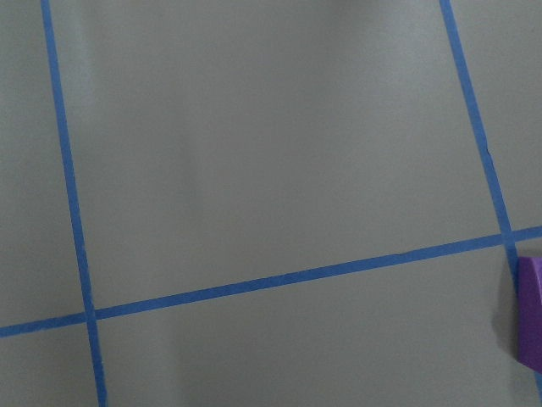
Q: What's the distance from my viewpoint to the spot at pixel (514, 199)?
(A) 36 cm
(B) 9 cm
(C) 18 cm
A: (A) 36 cm
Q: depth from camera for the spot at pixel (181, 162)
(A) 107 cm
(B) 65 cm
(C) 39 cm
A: (C) 39 cm
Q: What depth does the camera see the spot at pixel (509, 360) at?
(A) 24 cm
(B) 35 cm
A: (B) 35 cm
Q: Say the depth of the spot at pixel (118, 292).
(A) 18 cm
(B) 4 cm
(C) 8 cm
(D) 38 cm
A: (D) 38 cm
